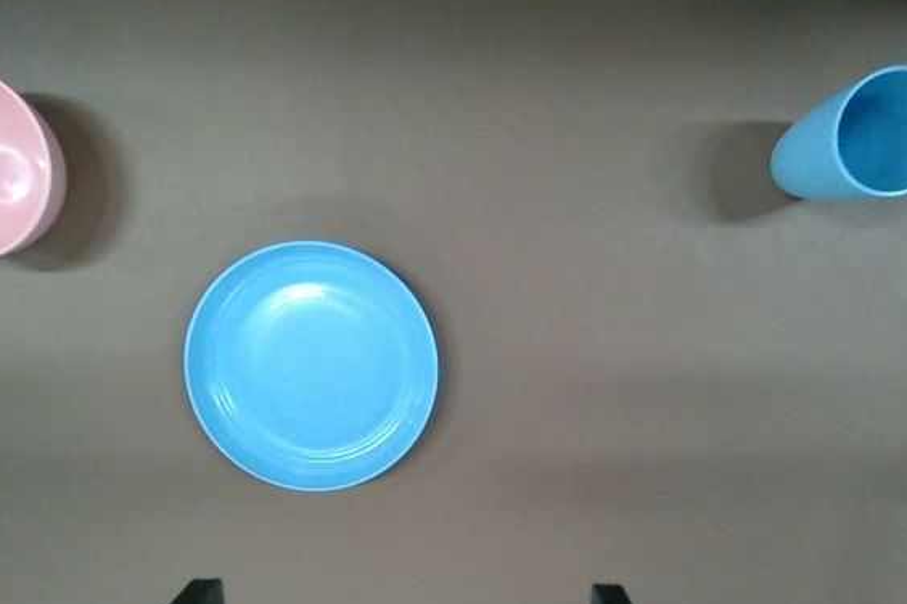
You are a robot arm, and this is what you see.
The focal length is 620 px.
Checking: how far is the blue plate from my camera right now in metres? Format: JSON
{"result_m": 0.505}
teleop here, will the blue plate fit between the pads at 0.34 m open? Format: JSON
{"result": true}
